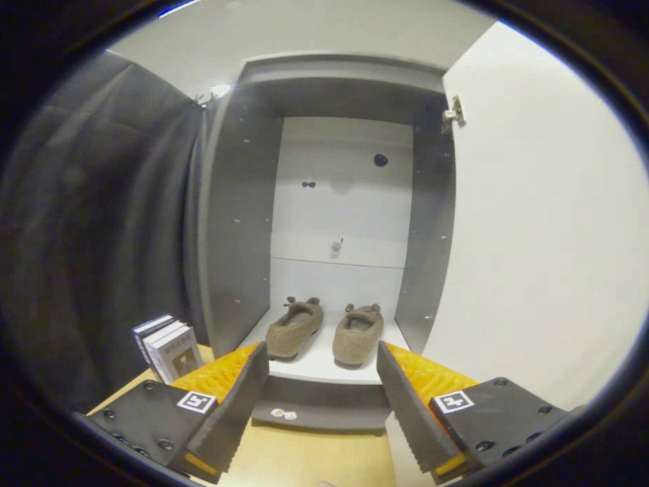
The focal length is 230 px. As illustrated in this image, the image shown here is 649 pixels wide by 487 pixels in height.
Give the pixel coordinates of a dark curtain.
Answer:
(102, 239)

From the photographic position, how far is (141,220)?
638mm

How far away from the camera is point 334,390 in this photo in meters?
0.461

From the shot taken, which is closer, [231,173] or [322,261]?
[231,173]

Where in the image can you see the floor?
(298, 462)

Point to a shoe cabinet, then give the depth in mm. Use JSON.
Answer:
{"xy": [242, 225], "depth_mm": 395}

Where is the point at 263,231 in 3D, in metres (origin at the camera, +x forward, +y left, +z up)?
(0.516, 0.142, 0.032)

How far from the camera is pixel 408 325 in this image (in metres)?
0.456

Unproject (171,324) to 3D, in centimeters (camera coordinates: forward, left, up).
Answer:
(50.8, 44.3, -25.5)

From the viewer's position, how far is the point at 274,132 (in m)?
0.496

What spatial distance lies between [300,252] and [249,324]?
0.794 ft

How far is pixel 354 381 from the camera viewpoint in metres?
0.308

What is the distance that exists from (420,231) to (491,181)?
285mm

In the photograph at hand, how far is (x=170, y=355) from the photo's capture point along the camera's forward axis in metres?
0.417

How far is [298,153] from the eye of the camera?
1.864 feet

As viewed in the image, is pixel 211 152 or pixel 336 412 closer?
pixel 211 152

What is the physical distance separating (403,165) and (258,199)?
38.1 cm

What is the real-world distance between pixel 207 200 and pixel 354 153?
0.423 meters

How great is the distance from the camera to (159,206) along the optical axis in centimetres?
71.5

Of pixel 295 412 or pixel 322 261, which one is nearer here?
pixel 295 412

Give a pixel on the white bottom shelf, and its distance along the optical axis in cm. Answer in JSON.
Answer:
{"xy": [318, 365], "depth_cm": 34.9}
